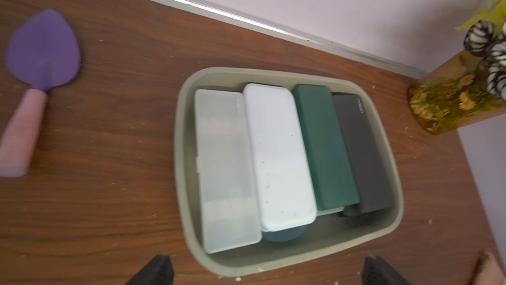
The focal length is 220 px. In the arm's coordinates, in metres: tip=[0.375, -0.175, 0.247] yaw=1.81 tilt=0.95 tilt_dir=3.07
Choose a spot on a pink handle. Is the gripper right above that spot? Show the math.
Pink handle: at (10, 161)
Where the gripper would land: (205, 243)
Offset right in the picture ≈ -0.202 m
Offset up in the picture ≈ 0.075 m
Picture right, in the arm's axes = (cos(yaw), sin(yaw)) = (cos(1.81), sin(1.81)) = (-0.237, 0.972)
Picture up, in the arm's axes = (-sin(yaw), cos(yaw)) = (-0.972, -0.237)
Move = offset right × picture right + offset up × picture up = -0.202 × (-0.237, 0.972) + 0.075 × (-0.972, -0.237) = (-0.025, -0.214) m
Target = tip + move = (0.375, -0.175) + (-0.025, -0.214) = (0.350, -0.389) m
Distance to move = √((-0.025)² + (-0.214)²) = 0.215 m
Lined up (within 0.02 m)? 0.215 ≥ 0.02, so no
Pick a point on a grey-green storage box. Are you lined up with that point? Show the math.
Grey-green storage box: at (335, 232)
Where the gripper would land: (205, 243)
Offset right in the picture ≈ 0.209 m
Offset up in the picture ≈ 0.011 m
Picture right, in the arm's axes = (cos(yaw), sin(yaw)) = (cos(1.81), sin(1.81)) = (-0.237, 0.972)
Picture up, in the arm's axes = (-sin(yaw), cos(yaw)) = (-0.972, -0.237)
Move = offset right × picture right + offset up × picture up = 0.209 × (-0.237, 0.972) + 0.011 × (-0.972, -0.237) = (-0.060, 0.201) m
Target = tip + move = (0.375, -0.175) + (-0.060, 0.201) = (0.315, 0.026) m
Distance to move = √((-0.060)² + 0.201²) = 0.210 m
Lined up (within 0.02 m)? 0.210 ≥ 0.02, so no
